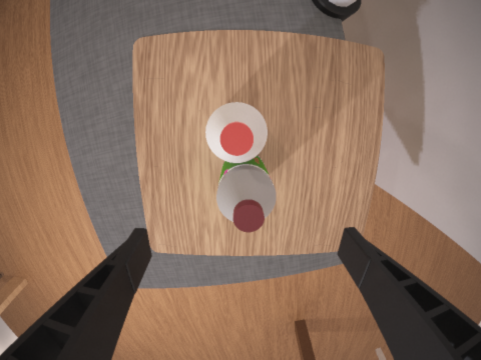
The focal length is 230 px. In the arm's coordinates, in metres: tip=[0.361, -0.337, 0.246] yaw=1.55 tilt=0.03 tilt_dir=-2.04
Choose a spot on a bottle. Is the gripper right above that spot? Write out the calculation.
Bottle: pixel (246, 191)
Going straight down, the gripper lands at: (239, 146)
Offset right in the image ≈ 0.004 m
Offset up in the image ≈ -0.022 m
Image right, in the arm's axes = (cos(yaw), sin(yaw)) = (cos(1.55), sin(1.55)) = (0.021, 1.000)
Image up, in the arm's axes = (-sin(yaw), cos(yaw)) = (-1.000, 0.021)
Move = offset right * image right + offset up * image up = 0.004 * (0.021, 1.000) + (-0.022) * (-1.000, 0.021) = (0.022, 0.004) m
New position = tip + move = (0.361, -0.337) + (0.022, 0.004) = (0.383, -0.333) m
Distance to move = sqrt(0.022^2 + 0.004^2) = 0.022 m
Lined up (within 0.02 m)? 0.022 >= 0.02, so no
